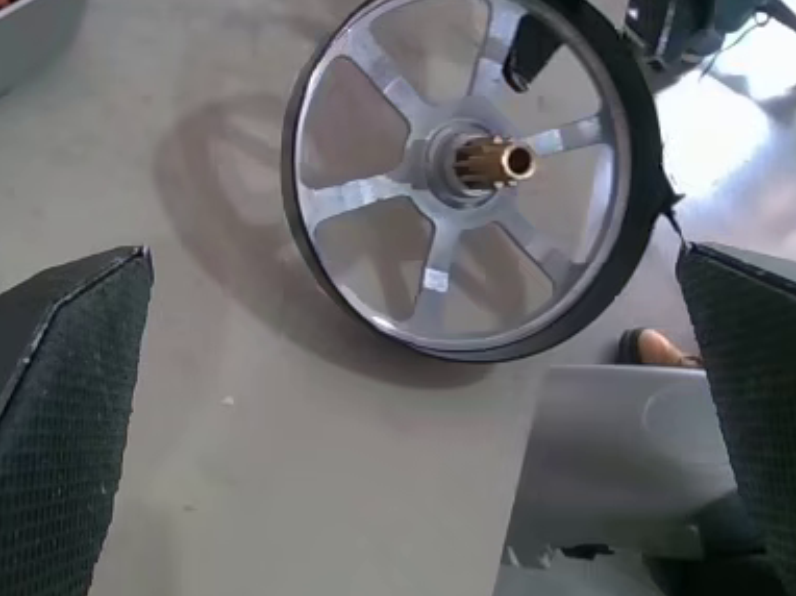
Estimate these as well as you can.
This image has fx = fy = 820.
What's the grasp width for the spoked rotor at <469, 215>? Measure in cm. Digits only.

8.6

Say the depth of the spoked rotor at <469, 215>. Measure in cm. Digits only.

20.1

